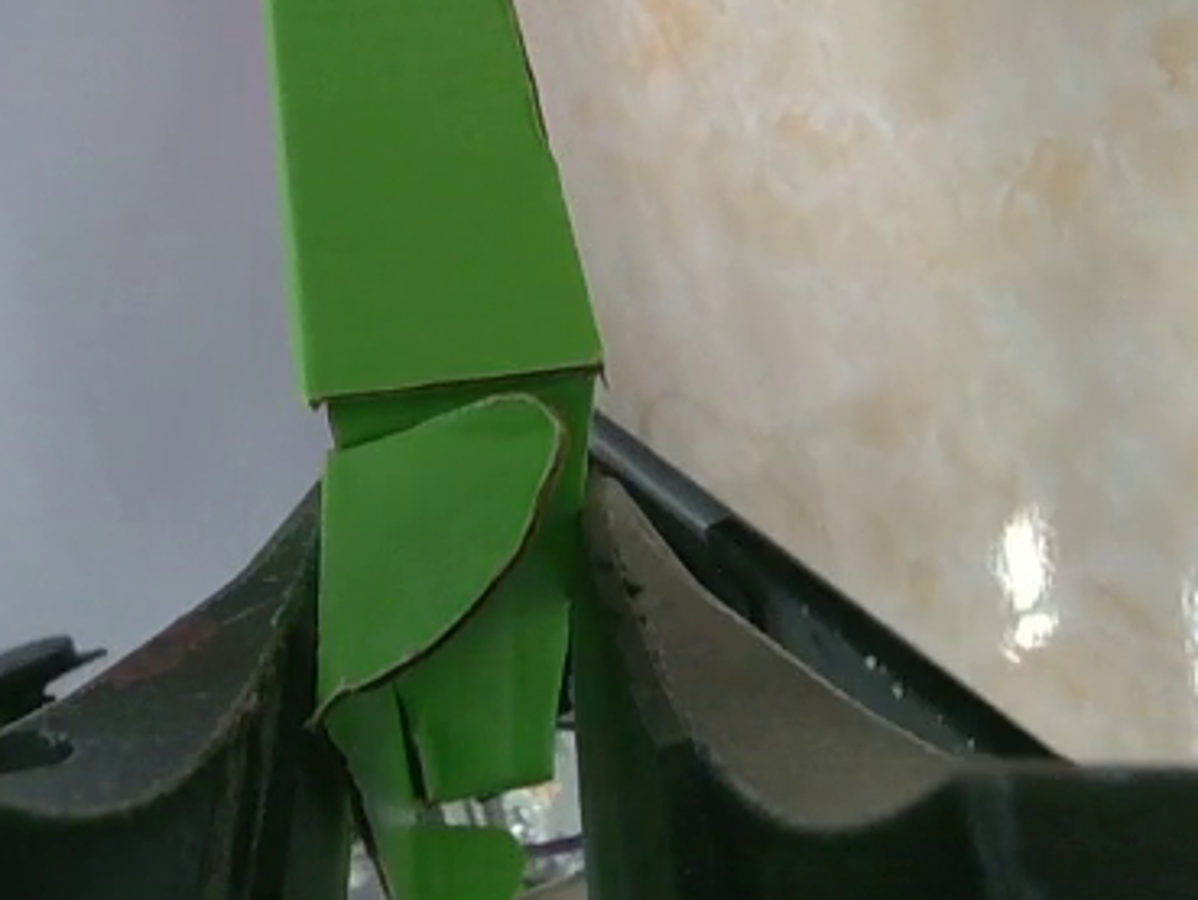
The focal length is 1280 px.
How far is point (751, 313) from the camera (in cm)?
46.9
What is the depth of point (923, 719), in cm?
43.8
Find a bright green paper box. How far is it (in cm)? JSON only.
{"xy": [449, 352], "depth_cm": 11.0}
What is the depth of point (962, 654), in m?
0.40
